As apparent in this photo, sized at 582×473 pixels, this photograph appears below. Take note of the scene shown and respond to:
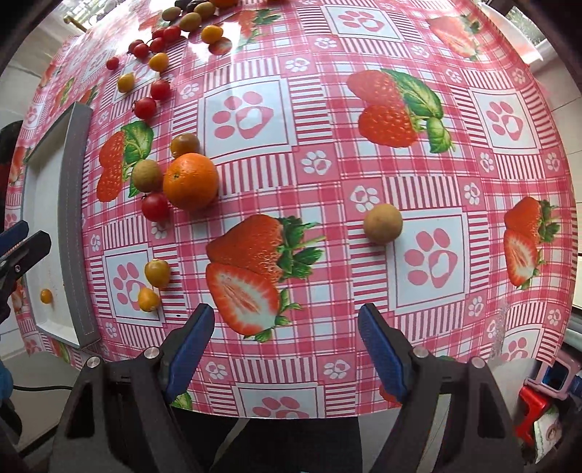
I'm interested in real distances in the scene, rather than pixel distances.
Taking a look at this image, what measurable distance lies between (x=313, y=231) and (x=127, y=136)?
201 millimetres

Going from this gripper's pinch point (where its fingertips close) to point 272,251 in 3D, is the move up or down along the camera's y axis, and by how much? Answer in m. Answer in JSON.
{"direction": "up", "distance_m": 0.035}

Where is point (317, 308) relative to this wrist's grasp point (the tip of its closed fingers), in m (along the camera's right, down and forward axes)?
(0.021, 0.005, 0.019)

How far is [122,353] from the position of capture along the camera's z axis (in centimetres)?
17.5

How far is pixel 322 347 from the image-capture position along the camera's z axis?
0.149 m

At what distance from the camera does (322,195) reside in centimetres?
14.4

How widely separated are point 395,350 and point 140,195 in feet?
0.680

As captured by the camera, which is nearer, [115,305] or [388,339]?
[388,339]

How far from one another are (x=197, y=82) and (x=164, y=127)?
52mm

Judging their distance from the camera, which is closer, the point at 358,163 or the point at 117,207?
the point at 358,163

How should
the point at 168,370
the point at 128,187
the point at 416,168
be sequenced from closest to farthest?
the point at 168,370 → the point at 416,168 → the point at 128,187

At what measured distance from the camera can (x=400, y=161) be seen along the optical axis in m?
0.136

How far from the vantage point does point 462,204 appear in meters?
0.131

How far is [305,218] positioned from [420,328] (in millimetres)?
120

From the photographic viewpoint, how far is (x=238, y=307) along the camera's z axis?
15.4 centimetres

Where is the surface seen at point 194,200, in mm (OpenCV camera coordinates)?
(-56, -30, 129)

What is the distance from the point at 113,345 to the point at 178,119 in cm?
24.1

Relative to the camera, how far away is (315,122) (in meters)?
0.141

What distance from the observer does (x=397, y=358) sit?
0.218ft

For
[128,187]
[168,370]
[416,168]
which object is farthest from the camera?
[128,187]

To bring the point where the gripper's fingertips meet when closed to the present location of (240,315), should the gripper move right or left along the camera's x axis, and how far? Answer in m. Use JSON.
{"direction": "left", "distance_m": 0.033}

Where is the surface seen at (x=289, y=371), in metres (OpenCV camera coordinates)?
(0.003, 0.094, 0.152)

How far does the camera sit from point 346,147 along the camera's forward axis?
14.0 centimetres

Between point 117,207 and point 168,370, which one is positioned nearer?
point 168,370

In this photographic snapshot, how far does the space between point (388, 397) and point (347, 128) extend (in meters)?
0.215

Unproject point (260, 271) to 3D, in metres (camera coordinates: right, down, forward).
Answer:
(-0.017, 0.015, 0.150)

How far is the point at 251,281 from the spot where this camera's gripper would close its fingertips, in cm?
3.6
